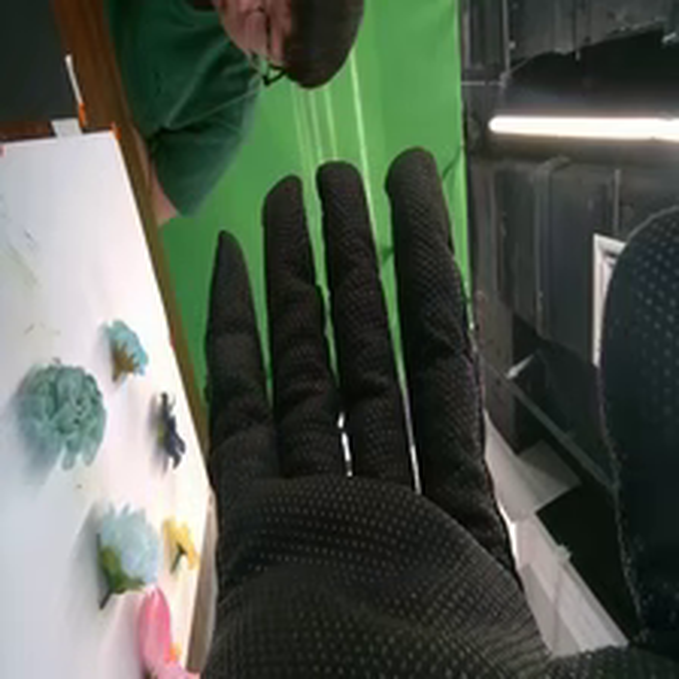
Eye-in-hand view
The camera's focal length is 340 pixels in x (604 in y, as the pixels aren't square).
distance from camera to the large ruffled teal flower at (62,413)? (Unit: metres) About 0.209 m from the camera.
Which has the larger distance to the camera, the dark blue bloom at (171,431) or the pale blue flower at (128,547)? The dark blue bloom.
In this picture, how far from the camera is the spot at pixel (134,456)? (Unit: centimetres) 30.3 cm.
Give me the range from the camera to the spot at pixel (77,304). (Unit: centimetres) Maybe 26.1 cm.
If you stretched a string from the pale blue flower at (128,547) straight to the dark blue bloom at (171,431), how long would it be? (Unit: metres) Close to 0.123 m.
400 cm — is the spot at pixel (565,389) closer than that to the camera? Yep
